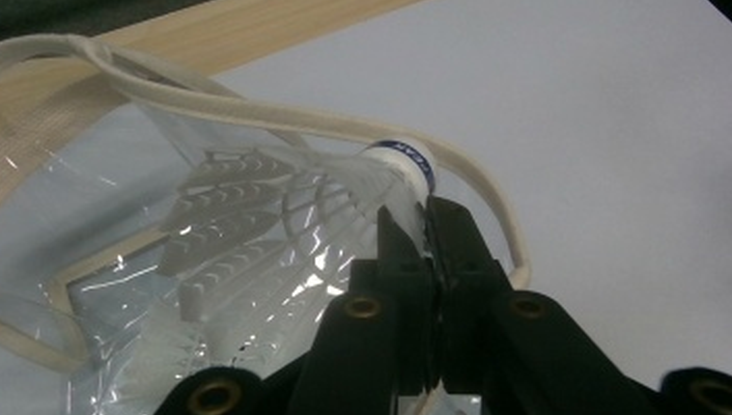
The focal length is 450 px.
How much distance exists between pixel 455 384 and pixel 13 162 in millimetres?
266

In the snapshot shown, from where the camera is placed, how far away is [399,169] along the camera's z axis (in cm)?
13.3

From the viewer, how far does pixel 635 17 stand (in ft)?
1.622

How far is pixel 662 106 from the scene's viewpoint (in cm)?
44.8

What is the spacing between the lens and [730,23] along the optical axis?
0.509 meters

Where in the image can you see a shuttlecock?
(351, 191)

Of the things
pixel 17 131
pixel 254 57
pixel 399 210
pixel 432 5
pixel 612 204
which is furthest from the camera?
pixel 432 5

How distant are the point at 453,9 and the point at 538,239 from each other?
254 mm

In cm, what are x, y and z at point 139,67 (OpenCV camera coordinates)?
(-9.9, -6.1, 19.8)

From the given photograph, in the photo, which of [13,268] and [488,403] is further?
[13,268]

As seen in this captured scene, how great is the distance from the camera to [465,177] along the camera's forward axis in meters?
0.179

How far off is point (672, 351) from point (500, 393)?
36.8cm

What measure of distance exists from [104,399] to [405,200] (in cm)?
27.4

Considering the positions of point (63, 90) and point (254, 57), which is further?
point (254, 57)

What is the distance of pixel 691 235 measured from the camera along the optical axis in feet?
1.289

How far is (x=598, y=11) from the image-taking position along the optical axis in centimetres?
49.1

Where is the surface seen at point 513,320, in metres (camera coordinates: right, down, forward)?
(0.022, 0.017, 0.068)

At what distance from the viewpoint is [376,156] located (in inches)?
5.42
